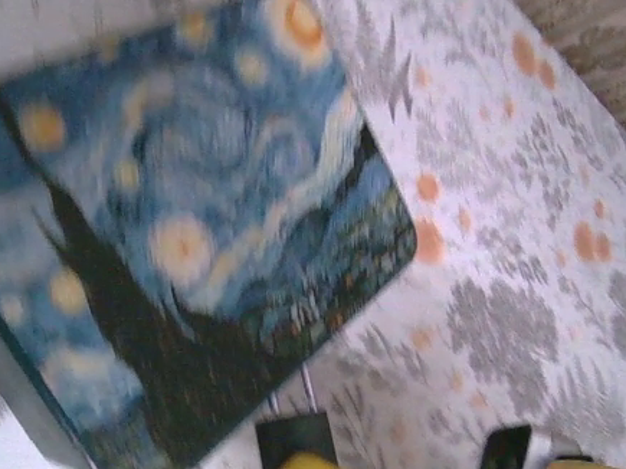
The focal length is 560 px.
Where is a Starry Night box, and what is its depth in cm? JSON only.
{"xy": [143, 222], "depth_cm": 17.5}
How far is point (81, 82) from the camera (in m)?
0.167
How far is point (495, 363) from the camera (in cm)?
41.4
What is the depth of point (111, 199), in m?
0.169
